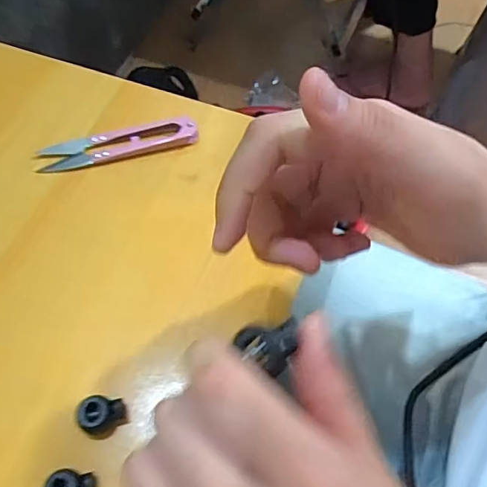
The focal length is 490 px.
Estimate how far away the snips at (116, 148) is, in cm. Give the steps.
Opposite edges: (36, 157), (196, 124)
Real size ≈ 10.4 cm
Apparent size = √((196 - 36)² + (157 - 124)²) = 163 px
Distance from the camera = focal length · real size / apparent size = 490 · 10.4 / 163 = 31.3 cm
